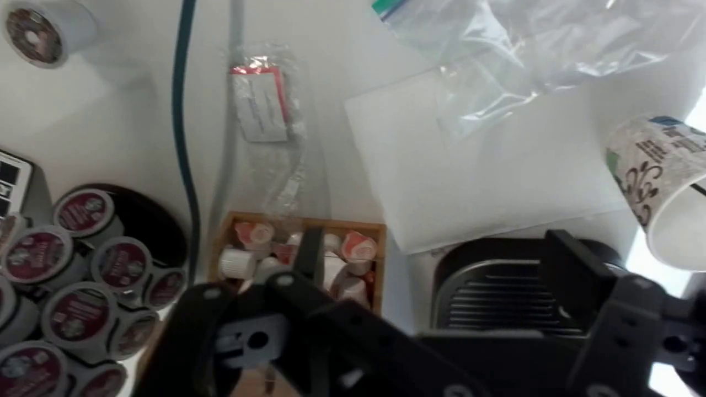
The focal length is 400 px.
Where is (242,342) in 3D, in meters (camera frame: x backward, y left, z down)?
(-0.112, 0.031, 0.039)

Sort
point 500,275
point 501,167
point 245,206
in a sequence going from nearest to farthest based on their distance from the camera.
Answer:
point 501,167, point 500,275, point 245,206

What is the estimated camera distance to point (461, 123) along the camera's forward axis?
13.81 inches

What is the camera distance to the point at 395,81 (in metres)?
0.34

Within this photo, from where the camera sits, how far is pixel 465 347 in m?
0.09

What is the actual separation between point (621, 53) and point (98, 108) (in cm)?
45.5

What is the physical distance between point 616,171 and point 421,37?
0.624 ft

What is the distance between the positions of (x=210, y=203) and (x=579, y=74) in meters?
0.36

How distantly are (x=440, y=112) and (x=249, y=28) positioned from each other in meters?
0.17

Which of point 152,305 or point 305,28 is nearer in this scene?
point 305,28

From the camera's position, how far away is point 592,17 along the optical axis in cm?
30.1

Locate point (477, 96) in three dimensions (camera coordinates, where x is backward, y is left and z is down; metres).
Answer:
(-0.338, -0.101, -0.087)

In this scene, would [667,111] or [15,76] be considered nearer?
[667,111]

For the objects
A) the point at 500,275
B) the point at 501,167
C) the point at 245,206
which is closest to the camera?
the point at 501,167

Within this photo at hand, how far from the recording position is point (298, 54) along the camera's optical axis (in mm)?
337

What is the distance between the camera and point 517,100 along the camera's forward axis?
330mm

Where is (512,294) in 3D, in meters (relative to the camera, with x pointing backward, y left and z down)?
(-0.409, -0.158, 0.095)

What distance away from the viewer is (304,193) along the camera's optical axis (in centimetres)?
41.1

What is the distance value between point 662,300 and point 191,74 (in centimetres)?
36.3

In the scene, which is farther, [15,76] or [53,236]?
[15,76]

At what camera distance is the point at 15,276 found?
0.978 ft

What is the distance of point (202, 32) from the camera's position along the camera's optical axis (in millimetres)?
336

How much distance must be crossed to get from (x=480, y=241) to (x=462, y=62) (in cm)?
18.3
